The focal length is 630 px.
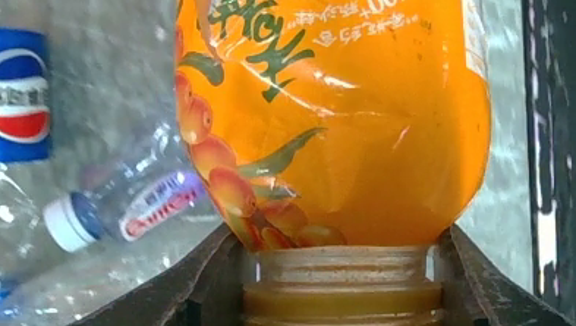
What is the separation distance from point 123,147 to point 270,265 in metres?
0.32

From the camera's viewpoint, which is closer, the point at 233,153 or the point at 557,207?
the point at 233,153

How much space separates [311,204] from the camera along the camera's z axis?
112 mm

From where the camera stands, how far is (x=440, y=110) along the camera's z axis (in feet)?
0.36

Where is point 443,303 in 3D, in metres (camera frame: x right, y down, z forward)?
(0.030, 0.027, 0.119)

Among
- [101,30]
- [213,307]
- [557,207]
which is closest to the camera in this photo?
[213,307]

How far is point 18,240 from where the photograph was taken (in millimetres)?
400

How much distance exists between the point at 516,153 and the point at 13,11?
1.088 ft

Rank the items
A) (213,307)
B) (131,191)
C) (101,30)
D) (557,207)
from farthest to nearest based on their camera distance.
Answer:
(101,30), (131,191), (557,207), (213,307)

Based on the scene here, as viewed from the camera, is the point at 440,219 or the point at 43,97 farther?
the point at 43,97

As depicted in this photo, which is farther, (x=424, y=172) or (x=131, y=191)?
(x=131, y=191)

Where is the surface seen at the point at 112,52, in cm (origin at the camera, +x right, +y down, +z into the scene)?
(-11.0, -7.0, 41.9)

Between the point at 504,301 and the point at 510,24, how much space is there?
1.006 ft

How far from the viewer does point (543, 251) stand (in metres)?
0.36

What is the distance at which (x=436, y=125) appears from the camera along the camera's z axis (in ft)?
0.36

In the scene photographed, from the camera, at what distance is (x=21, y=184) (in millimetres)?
389

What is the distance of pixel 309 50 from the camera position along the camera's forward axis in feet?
0.36

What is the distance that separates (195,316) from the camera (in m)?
0.09

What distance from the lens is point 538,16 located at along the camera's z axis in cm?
35.7

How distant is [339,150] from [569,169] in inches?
11.55

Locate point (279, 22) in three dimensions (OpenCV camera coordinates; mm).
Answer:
(-1, -25, 113)

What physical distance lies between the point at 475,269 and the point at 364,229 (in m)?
0.02

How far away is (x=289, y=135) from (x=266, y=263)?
2.5 centimetres
